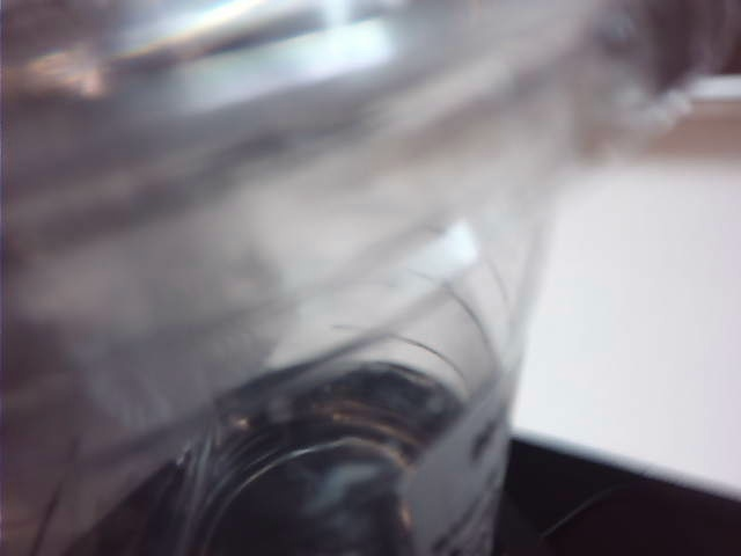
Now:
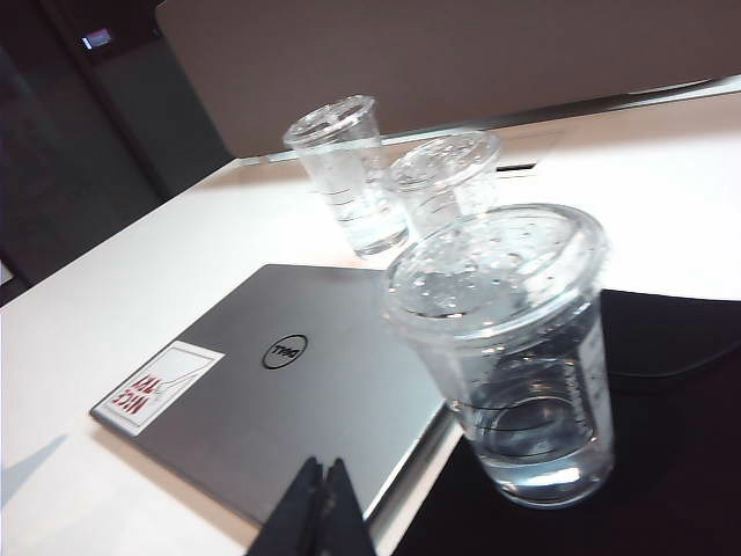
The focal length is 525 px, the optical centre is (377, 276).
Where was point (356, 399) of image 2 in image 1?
out of view
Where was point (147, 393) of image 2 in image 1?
out of view
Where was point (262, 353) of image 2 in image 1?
out of view
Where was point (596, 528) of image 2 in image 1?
out of view
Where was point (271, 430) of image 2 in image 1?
out of view
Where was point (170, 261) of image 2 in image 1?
out of view
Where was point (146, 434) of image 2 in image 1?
out of view
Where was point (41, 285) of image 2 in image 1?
out of view
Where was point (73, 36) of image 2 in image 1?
out of view
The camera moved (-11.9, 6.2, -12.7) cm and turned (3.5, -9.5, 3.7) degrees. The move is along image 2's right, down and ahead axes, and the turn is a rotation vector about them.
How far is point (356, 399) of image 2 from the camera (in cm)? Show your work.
Match in image 1: out of view, so can't triangulate
Depth ≈ 34.0 cm
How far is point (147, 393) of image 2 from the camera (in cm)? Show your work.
Match in image 1: out of view, so can't triangulate
Depth ≈ 45.5 cm
